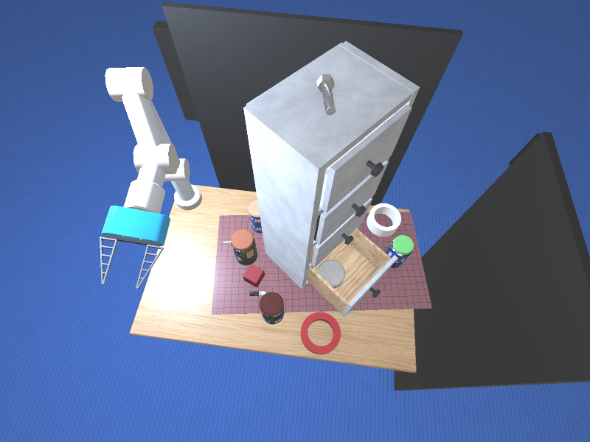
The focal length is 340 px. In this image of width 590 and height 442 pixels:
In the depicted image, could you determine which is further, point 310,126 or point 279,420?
point 279,420

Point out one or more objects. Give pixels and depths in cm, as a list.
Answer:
- jar (400, 249): 97.8 cm
- can (332, 272): 101.7 cm
- bolt (326, 91): 54.1 cm

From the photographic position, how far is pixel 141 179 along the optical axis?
2.344 feet

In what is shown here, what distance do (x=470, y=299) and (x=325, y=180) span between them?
31.32 inches

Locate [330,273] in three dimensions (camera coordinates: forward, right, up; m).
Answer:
(1.016, 0.108, -0.160)

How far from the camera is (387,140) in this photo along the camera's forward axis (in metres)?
0.605

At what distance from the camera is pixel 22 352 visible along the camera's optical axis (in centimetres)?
177.9

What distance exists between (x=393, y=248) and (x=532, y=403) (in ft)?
4.760

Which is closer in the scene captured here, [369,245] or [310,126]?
[310,126]

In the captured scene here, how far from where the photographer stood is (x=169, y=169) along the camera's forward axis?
74.2cm

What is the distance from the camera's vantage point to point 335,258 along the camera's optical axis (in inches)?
42.35

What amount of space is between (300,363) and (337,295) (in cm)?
103.4

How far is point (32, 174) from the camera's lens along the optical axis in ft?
7.553

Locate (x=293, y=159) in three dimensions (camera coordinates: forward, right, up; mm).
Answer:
(532, -3, 98)

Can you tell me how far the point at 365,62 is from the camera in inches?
23.73

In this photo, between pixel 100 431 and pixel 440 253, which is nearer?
pixel 440 253

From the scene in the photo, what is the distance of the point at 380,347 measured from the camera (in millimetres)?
974

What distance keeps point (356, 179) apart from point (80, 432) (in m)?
1.879
